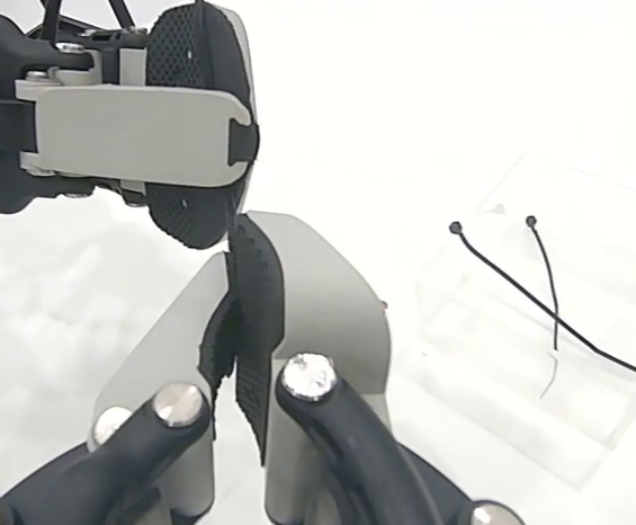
the surface at (342, 181) depth estimate = 13 in.
farther object (the surface at (196, 283) | the surface at (135, 261)) = The surface at (135, 261).
line length the surface at (135, 261) to the surface at (601, 466) = 10 in.
nearer the camera, the surface at (632, 524) or the surface at (511, 403) = The surface at (632, 524).
